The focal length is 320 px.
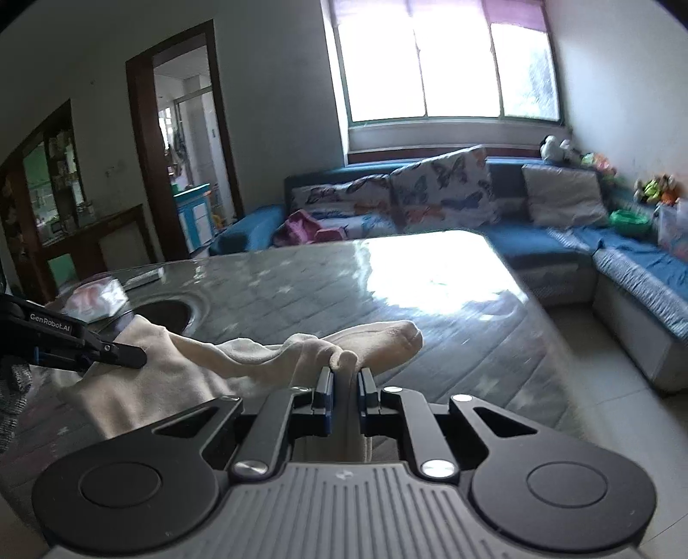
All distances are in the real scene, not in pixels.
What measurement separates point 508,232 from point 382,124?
1457 millimetres

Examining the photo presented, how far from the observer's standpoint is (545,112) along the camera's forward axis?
2184 millimetres

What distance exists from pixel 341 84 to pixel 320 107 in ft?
2.152

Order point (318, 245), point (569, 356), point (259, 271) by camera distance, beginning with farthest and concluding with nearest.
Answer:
point (318, 245)
point (259, 271)
point (569, 356)

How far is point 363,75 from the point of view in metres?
2.295

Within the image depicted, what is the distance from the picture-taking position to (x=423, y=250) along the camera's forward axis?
57.5 centimetres

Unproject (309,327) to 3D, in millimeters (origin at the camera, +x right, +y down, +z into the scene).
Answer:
(-41, 36, 395)

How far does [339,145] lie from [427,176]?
632mm

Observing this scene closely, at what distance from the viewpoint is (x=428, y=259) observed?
533 millimetres

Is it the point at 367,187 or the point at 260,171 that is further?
the point at 260,171

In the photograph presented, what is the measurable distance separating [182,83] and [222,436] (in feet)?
16.096

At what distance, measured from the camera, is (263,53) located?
1.656 meters

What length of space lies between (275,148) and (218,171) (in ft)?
8.490

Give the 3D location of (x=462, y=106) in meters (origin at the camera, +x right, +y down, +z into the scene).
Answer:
(1.057, -1.701, 2.319)

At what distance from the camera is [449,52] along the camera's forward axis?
2.083m

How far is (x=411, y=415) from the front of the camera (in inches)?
3.27

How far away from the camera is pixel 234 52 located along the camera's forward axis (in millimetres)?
1646

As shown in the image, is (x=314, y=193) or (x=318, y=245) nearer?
(x=318, y=245)

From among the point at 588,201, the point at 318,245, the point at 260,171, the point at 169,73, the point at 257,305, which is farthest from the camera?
the point at 169,73

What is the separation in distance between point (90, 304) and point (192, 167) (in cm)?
411.0

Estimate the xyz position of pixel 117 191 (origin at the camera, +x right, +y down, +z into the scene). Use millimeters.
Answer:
(-1975, -938, 2178)

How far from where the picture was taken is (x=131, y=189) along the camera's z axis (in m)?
2.175

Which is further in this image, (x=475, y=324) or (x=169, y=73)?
(x=169, y=73)
